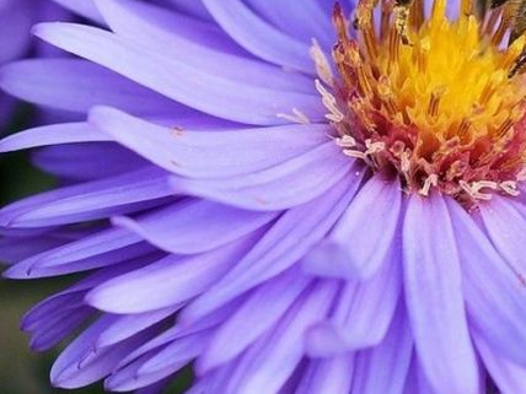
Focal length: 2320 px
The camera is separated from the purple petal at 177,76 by 10 cm.
